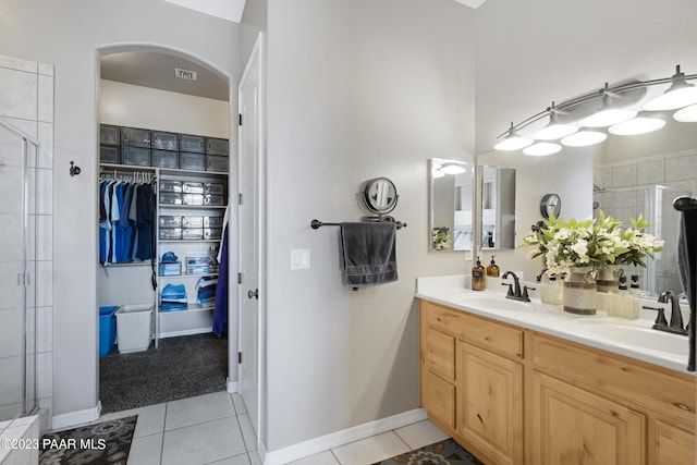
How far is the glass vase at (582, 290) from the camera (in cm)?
161.1
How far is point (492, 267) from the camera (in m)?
2.342
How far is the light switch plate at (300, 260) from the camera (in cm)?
185.3
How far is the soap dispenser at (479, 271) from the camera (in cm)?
233.4
